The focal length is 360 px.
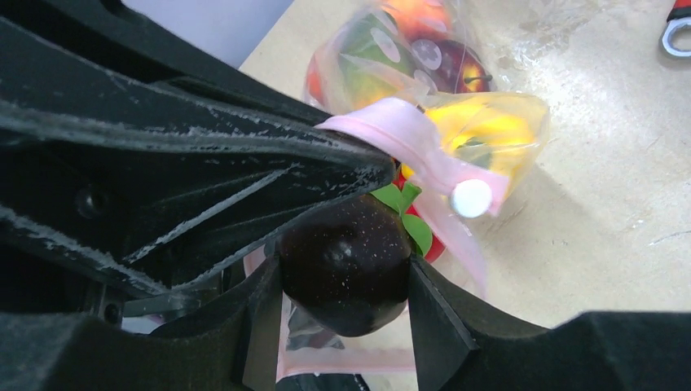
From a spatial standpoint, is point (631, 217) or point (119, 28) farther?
point (631, 217)

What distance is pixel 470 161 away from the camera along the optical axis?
0.202 m

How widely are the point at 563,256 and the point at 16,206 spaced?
314mm

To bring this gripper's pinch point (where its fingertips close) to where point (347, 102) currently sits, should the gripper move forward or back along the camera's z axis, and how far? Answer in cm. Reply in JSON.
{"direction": "forward", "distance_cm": 10.3}

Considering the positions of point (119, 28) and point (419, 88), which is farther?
point (419, 88)

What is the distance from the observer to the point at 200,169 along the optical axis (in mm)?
86

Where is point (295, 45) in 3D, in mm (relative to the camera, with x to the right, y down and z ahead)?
(-72, -198, 450)

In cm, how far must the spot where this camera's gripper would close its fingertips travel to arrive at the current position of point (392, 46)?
17.3

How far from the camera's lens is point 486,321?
0.241 ft

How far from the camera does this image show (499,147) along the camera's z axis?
0.199 metres

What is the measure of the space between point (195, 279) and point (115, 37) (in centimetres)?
6.8

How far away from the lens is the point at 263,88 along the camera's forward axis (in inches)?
3.65

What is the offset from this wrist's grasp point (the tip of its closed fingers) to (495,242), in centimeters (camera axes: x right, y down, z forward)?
(12.4, 1.0, 15.4)

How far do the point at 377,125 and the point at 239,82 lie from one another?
3.7 cm

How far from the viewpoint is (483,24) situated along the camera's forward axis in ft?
1.105

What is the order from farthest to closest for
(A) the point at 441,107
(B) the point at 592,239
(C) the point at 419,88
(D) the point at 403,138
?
1. (B) the point at 592,239
2. (C) the point at 419,88
3. (A) the point at 441,107
4. (D) the point at 403,138

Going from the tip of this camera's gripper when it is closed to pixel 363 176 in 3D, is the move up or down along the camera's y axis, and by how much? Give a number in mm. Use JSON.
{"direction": "up", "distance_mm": 33}

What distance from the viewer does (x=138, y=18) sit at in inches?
3.11

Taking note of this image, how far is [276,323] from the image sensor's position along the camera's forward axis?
0.354 ft

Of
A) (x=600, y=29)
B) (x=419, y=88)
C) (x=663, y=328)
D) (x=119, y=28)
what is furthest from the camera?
(x=600, y=29)

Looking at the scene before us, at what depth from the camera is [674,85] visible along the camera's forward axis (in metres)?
0.260

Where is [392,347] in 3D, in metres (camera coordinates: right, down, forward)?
(0.037, 0.136, 0.325)

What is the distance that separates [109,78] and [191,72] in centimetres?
1.8

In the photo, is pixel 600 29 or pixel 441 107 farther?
pixel 600 29

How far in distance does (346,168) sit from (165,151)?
0.149 ft

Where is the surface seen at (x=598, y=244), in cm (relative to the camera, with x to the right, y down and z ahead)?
(18.8, 3.4, 26.7)
